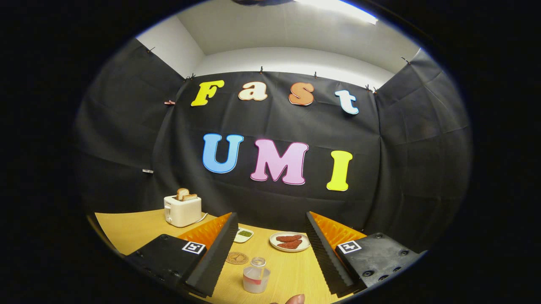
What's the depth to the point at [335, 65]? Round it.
108 cm
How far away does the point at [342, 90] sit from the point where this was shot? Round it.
95 cm
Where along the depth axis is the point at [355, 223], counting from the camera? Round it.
73 cm
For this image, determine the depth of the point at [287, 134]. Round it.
89 cm
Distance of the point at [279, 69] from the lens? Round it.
108 cm
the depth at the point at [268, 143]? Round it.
89 cm
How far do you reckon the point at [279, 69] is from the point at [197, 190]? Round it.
140 cm
